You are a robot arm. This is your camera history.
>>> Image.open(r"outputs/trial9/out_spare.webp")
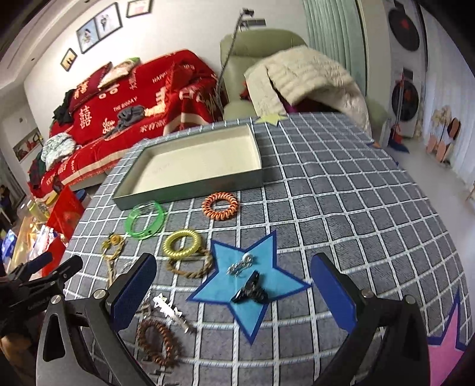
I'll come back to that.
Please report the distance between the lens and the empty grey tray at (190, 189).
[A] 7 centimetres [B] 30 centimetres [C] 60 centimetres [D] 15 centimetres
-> B
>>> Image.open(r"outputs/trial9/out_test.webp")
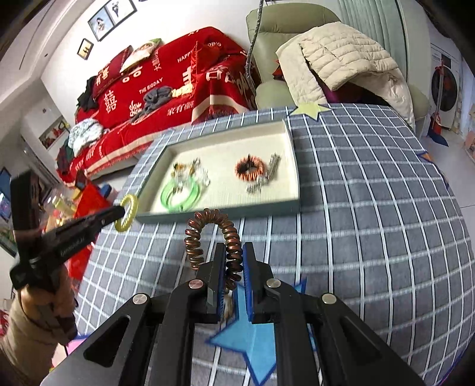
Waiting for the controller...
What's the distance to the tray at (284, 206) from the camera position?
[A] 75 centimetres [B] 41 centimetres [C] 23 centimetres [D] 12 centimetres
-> C
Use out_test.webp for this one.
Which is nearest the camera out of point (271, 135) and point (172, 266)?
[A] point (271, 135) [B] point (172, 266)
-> B
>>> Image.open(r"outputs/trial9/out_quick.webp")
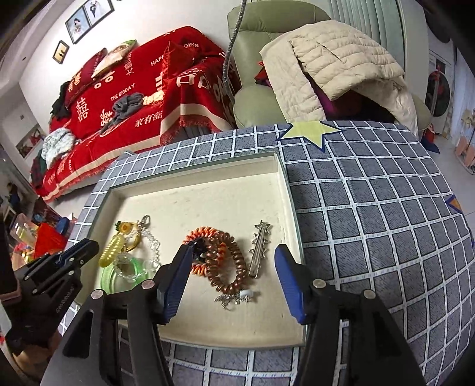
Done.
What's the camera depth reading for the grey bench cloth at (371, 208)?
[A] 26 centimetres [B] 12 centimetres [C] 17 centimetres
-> C
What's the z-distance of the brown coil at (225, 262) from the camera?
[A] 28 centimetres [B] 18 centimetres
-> B
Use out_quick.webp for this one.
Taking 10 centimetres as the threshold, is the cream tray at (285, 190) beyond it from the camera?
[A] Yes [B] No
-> A
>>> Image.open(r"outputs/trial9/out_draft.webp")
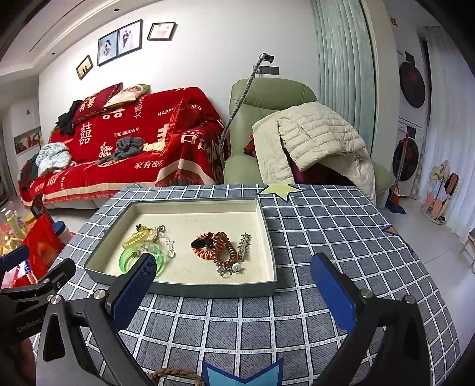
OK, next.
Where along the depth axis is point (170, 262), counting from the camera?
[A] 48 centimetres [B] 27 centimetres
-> B
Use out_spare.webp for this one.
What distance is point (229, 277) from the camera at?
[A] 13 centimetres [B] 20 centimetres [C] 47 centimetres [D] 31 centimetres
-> B
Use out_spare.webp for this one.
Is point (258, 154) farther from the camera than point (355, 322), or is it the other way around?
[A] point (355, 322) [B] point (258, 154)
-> B
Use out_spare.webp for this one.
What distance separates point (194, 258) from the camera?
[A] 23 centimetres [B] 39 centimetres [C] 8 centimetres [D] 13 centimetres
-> A
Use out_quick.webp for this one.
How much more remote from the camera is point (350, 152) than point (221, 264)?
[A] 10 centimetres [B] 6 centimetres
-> B
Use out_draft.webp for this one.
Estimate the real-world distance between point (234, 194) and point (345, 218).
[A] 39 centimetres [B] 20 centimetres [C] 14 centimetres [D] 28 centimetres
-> D
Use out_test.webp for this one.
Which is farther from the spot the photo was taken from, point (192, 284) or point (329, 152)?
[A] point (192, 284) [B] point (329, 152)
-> B
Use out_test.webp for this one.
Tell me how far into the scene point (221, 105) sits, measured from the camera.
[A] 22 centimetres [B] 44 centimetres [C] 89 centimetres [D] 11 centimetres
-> C
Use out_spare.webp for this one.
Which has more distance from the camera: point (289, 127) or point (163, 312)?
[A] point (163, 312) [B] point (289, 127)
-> B
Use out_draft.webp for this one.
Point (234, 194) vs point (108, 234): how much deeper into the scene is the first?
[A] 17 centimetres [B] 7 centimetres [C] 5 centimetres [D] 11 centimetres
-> A
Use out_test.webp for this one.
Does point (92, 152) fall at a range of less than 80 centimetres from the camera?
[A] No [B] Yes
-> A
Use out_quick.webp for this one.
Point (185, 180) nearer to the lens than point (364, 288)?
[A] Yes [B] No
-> B
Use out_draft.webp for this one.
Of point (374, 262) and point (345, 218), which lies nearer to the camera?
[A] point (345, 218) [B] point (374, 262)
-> B
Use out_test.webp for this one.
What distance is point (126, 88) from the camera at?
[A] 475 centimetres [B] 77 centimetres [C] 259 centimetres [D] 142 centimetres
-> D
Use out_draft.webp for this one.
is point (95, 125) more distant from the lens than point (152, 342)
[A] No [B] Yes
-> B
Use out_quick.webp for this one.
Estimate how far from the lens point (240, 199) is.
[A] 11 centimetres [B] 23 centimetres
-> B
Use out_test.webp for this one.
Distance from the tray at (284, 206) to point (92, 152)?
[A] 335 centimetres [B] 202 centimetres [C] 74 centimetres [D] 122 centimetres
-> B
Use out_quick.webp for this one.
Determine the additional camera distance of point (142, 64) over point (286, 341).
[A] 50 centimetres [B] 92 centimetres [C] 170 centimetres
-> B
